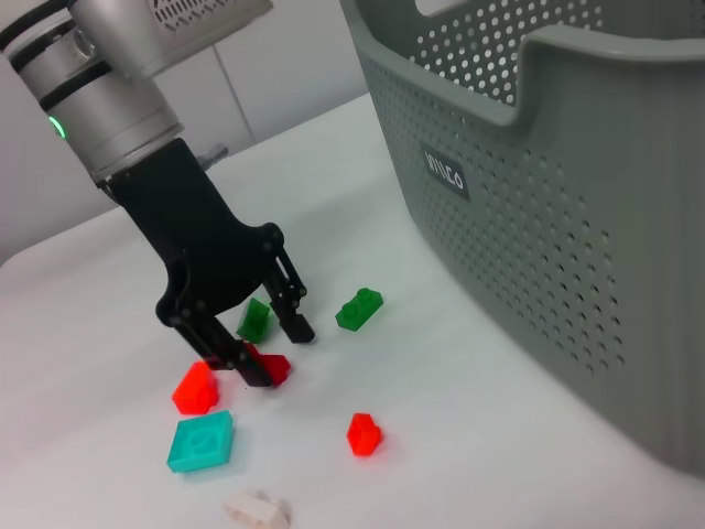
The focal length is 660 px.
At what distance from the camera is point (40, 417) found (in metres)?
0.470

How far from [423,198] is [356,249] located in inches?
4.16

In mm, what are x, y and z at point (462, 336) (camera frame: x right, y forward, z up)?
(62, 401, -41)

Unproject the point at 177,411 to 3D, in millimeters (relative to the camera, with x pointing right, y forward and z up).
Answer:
(-116, 428, -92)

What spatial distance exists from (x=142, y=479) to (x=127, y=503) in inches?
0.61

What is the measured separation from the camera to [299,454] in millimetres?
366

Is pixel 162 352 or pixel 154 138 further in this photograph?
pixel 162 352

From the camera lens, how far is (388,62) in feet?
1.133

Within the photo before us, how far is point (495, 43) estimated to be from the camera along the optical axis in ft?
1.660

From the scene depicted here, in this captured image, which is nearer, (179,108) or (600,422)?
(600,422)

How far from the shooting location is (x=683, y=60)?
0.544 ft

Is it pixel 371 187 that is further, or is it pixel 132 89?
pixel 371 187

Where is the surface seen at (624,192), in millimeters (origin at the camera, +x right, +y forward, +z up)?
(84, 214, 24)

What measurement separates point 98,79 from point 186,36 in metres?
0.051

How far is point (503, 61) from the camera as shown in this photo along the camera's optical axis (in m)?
0.517

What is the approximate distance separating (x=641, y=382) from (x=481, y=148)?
11.6 centimetres

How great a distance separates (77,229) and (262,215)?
24.0cm

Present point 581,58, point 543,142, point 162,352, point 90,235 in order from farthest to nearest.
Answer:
point 90,235 → point 162,352 → point 543,142 → point 581,58

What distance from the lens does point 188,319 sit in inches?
14.28

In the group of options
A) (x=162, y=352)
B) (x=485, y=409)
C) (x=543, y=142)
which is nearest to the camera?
(x=543, y=142)

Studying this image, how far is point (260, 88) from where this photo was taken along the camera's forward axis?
773 millimetres

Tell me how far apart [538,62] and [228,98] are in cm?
60.5

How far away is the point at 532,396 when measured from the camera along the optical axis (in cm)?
34.8
